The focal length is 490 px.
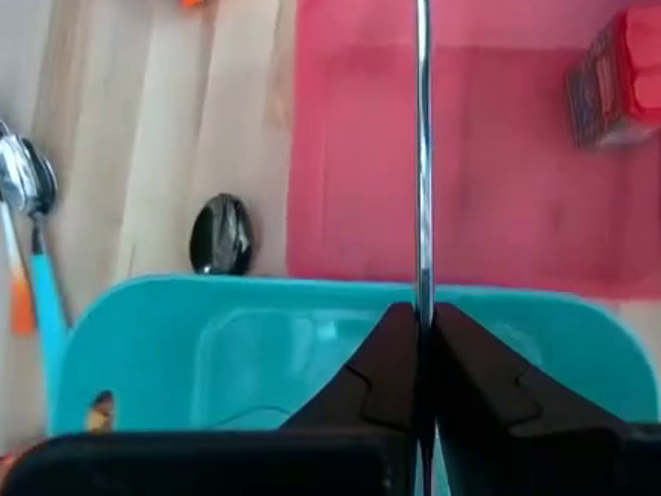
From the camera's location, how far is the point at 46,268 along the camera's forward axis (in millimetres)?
367

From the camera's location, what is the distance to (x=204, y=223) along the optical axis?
339mm

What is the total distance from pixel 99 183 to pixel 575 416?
37.8cm

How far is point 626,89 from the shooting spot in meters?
0.250

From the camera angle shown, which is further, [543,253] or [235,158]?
[235,158]

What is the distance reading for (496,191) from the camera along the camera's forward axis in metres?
0.334

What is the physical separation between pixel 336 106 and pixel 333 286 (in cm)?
17.1

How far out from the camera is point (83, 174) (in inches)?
14.80

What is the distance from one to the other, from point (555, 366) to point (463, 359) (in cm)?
25.7

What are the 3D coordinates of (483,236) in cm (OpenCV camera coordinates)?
(10.6, -0.8, 33.3)

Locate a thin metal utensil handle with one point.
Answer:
[424, 144]

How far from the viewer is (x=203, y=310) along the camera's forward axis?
1.106 ft

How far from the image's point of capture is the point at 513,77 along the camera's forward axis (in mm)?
337

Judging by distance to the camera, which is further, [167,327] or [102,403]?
[167,327]

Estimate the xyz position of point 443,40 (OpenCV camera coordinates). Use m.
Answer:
(0.081, -0.149, 0.345)

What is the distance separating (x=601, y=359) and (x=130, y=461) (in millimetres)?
264

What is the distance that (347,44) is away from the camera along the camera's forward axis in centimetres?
35.5

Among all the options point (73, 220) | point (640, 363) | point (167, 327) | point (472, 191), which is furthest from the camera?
point (73, 220)
